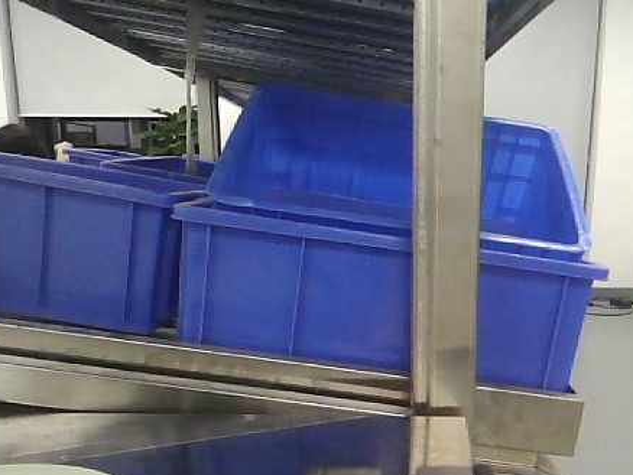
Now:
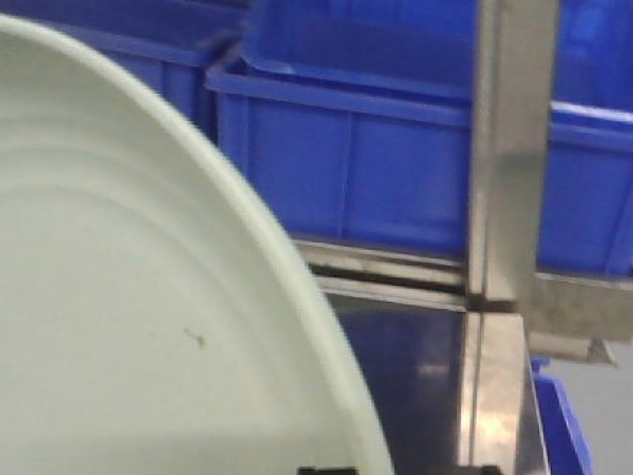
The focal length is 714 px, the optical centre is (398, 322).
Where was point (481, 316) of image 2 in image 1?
[427, 419]
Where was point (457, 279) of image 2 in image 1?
[404, 394]
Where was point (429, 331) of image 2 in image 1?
[377, 428]
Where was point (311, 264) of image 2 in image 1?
[263, 380]
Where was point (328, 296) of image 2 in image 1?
[280, 404]
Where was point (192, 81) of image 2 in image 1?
[161, 222]
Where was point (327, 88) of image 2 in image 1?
[283, 218]
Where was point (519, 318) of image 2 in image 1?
[462, 419]
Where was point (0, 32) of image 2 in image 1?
moved
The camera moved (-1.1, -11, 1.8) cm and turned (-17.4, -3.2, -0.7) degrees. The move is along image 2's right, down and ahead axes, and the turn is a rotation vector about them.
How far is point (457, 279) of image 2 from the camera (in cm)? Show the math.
In image 1: (404, 394)
Lens distortion: small
Corrected for the turn = (404, 394) rotated by (17.4, 3.2, 0.7) degrees = (445, 175)
Parallax in y = 175 − 279 = -104 px
Pixels from centre = 175 − 322 = -147 px
Depth = (focal length × move down − pixels from centre × move ahead) ÷ parallax = (714 × (-11) − (-147) × 1.8) ÷ (-104) = (-7854 − (-264.6)) ÷ (-104) = -7589.4 ÷ (-104) = 73.0 cm
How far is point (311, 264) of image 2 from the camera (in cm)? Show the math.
In image 1: (263, 380)
Lens distortion: small
Corrected for the turn = (263, 380) rotated by (17.4, 3.2, 0.7) degrees = (302, 159)
Parallax in y = 159 − 264 = -105 px
Pixels from centre = 159 − 322 = -163 px
Depth = (focal length × move down − pixels from centre × move ahead) ÷ parallax = (714 × (-11) − (-163) × 1.8) ÷ (-105) = (-7854 − (-293.4)) ÷ (-105) = -7560.6 ÷ (-105) = 72.0 cm
